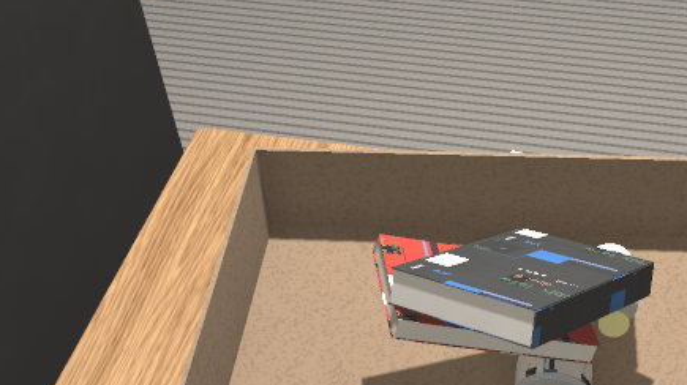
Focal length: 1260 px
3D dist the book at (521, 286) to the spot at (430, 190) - 0.32 meters
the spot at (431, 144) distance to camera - 2.47 meters
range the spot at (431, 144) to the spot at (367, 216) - 1.06 meters
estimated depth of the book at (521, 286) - 1.07 meters
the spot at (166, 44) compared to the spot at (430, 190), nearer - the spot at (430, 190)
